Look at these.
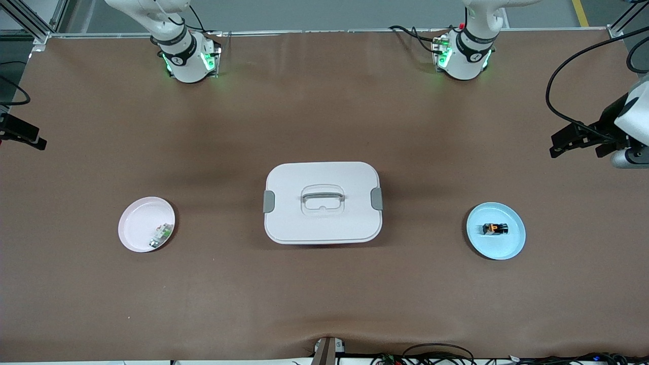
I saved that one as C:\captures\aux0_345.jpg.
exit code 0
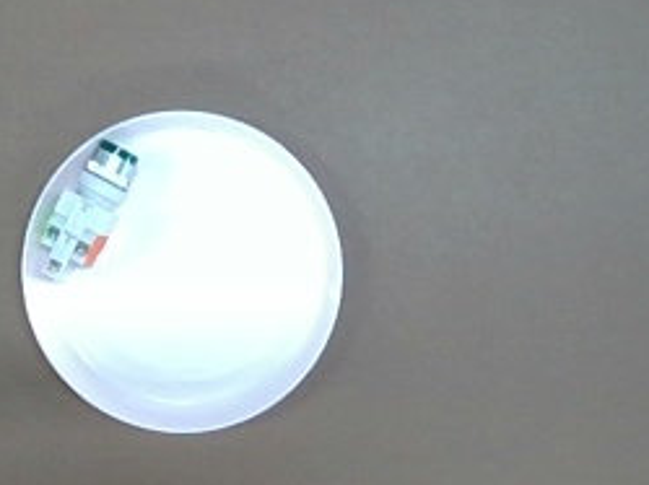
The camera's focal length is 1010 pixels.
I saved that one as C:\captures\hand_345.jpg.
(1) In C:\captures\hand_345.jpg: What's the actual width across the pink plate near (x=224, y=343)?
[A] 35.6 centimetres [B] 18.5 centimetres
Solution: B
